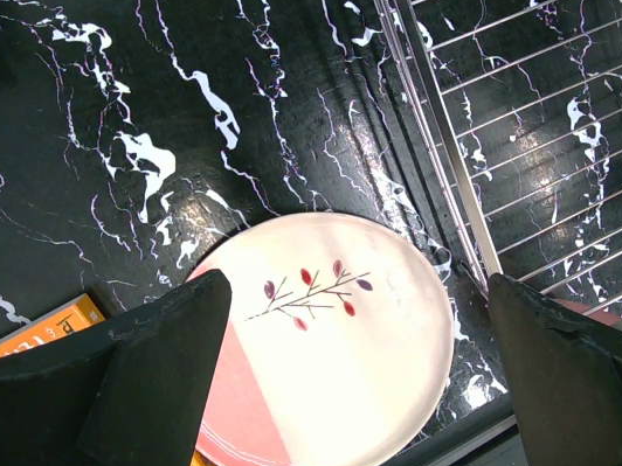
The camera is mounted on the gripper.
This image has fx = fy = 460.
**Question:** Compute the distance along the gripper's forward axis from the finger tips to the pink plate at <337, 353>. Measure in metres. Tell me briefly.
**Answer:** 0.06 m forward.

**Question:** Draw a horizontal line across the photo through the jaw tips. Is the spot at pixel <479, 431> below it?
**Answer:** Yes.

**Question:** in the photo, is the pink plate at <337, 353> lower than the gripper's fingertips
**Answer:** Yes.

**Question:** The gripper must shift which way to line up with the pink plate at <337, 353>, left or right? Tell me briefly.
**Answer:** Confirmed: left.

